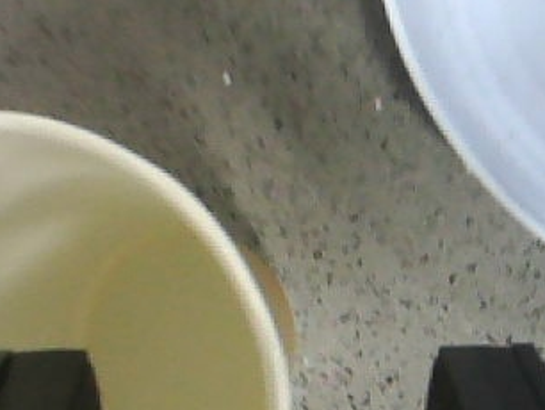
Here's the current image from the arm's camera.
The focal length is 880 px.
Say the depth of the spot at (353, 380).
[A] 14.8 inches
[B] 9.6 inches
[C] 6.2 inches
B
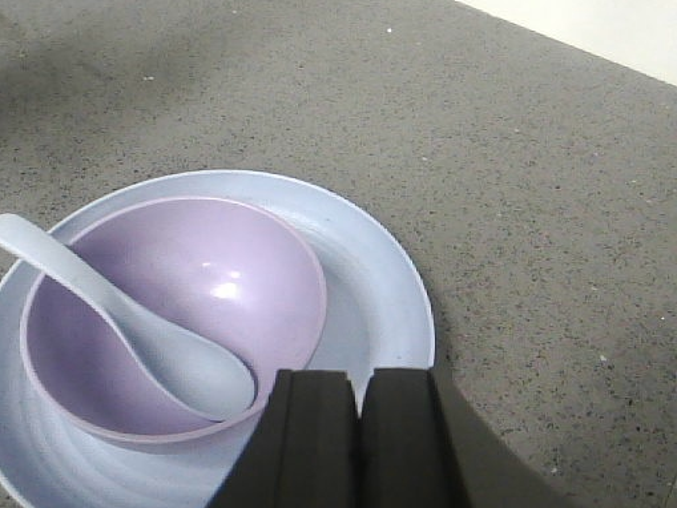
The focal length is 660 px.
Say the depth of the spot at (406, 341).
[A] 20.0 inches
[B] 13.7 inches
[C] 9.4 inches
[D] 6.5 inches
B
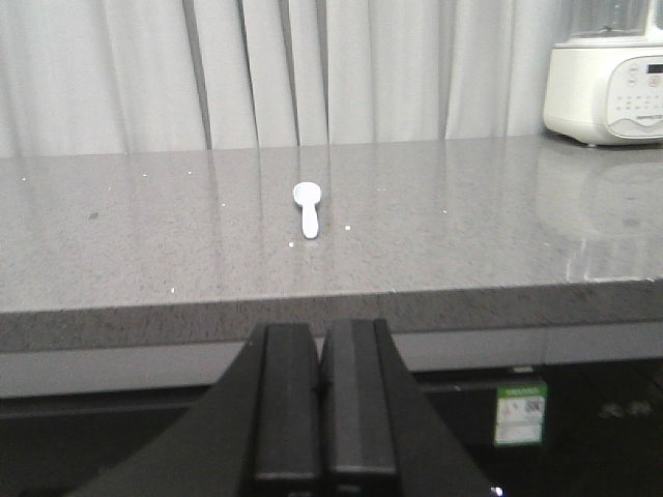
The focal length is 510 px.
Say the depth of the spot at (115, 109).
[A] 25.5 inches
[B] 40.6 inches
B
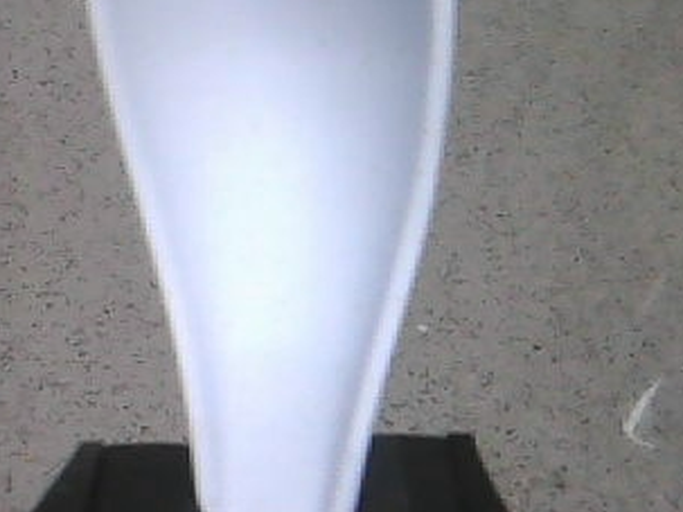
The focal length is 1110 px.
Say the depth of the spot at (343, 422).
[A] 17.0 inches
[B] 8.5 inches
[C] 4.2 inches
C
